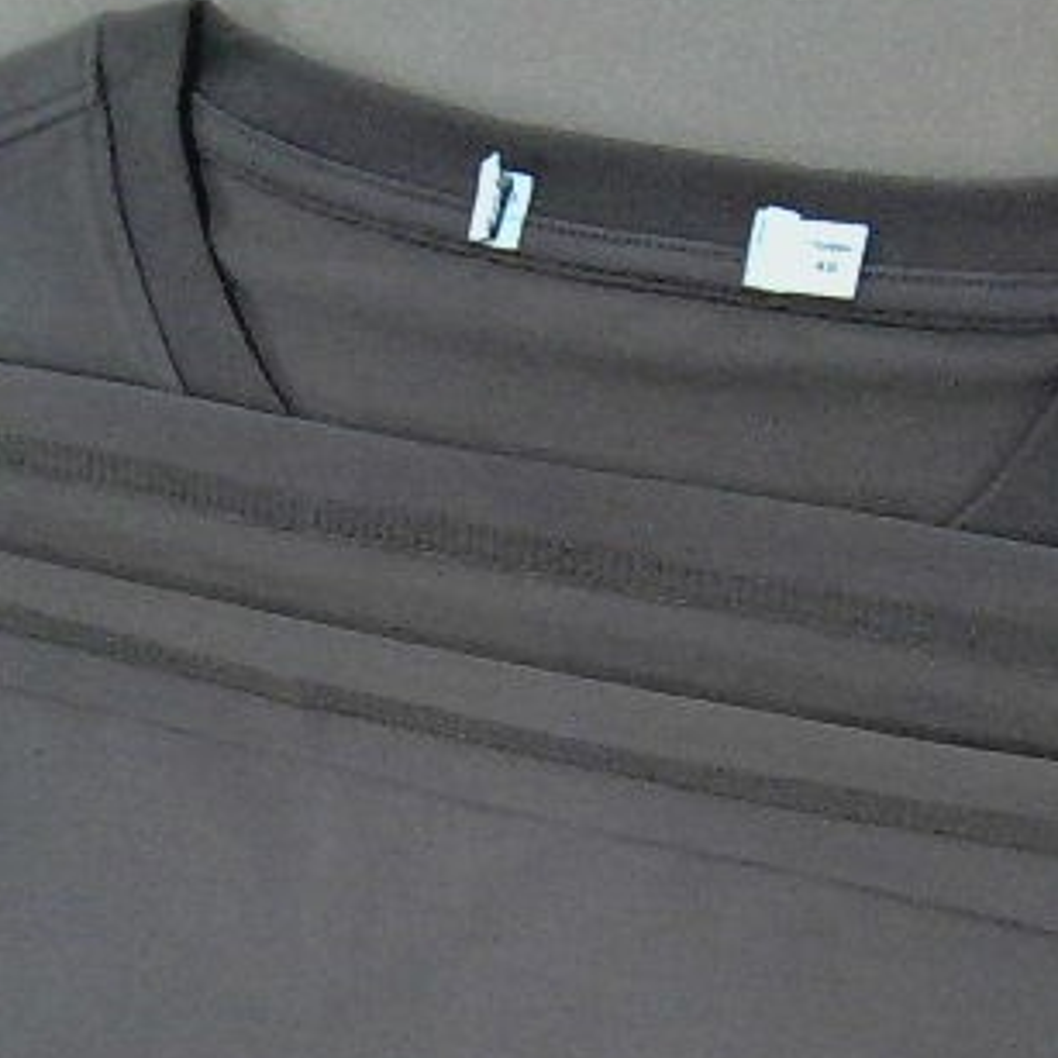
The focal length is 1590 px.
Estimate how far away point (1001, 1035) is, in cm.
30.1
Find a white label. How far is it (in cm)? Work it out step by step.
Pixel: (797, 256)
Edge pixels: (748, 244), (860, 263)
Apparent size = sqrt((860 - 748)^2 + (263 - 244)^2) = 114 px
Physical size: about 1.9 cm
Depth = focal length * physical size / apparent size = 1590 * 1.9 / 114 = 26.5 cm
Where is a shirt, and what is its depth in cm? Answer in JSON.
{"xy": [432, 911], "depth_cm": 32.5}
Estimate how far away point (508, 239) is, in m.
0.28
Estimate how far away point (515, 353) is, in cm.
29.0
